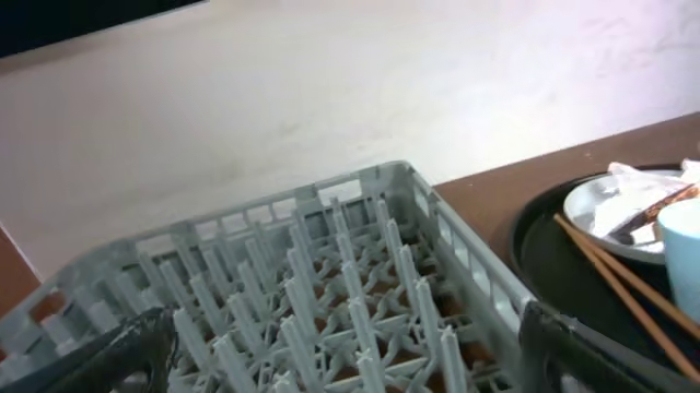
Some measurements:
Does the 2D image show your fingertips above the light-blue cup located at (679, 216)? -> No.
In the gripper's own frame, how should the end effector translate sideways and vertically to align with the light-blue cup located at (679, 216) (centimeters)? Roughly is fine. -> 25 centimetres right; 6 centimetres down.
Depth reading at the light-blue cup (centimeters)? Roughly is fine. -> Around 27 centimetres.
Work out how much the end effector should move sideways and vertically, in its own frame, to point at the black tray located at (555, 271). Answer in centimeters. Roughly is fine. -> 21 centimetres right; 16 centimetres down.
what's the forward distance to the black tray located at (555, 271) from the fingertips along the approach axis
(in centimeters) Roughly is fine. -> Around 23 centimetres.
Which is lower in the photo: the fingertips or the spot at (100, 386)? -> The spot at (100, 386).
